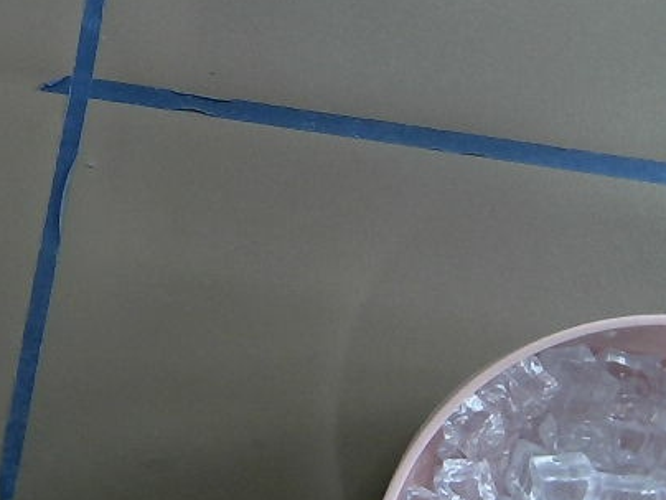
* **camera depth of the spot at column 554, row 454:** 31cm.
* **the spot at column 317, row 335 distance to camera:** 36cm.
* **the spot at column 14, row 269 camera range:** 36cm.
* **the spot at column 4, row 179 depth estimate:** 36cm.
* **distance from camera to the spot at column 617, row 167:** 37cm.
* **distance camera to the spot at column 511, row 301:** 37cm.
* **measured depth of the spot at column 249, row 291:** 36cm.
